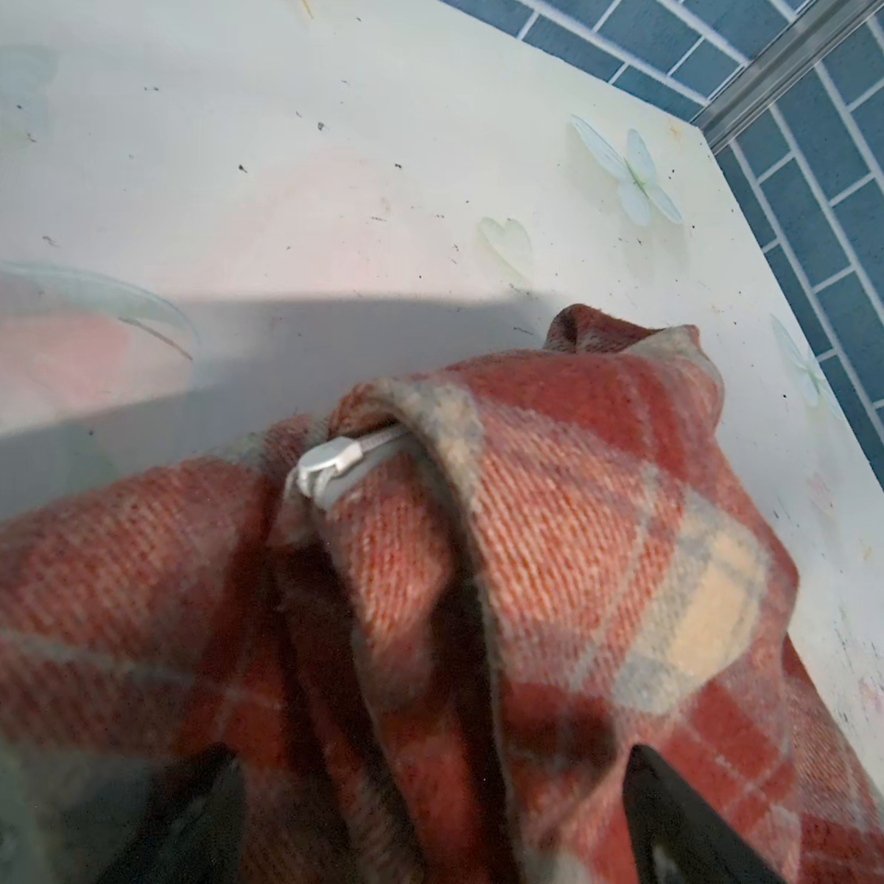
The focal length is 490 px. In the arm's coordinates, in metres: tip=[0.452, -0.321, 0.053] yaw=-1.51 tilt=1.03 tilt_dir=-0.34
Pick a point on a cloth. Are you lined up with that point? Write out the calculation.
Cloth: at (432, 649)
Spot straight below the gripper: (427, 768)
Error right in the image ≈ -0.010 m
Error up in the image ≈ 0.018 m
Image right, in the arm's axes = (cos(yaw), sin(yaw)) = (cos(-1.51), sin(-1.51)) = (0.061, -0.998)
Image up, in the arm's axes = (-sin(yaw), cos(yaw)) = (0.998, 0.061)
Move = error right · image right + error up · image up = -0.010 · (0.061, -0.998) + 0.018 · (0.998, 0.061) = (0.017, 0.011) m
New position = tip + move = (0.452, -0.321) + (0.017, 0.011) = (0.469, -0.310) m
Length of the move = √(0.017² + 0.011²) = 0.02025 m
Lined up (within 0.02 m)? 0.02025 ≥ 0.02, so no
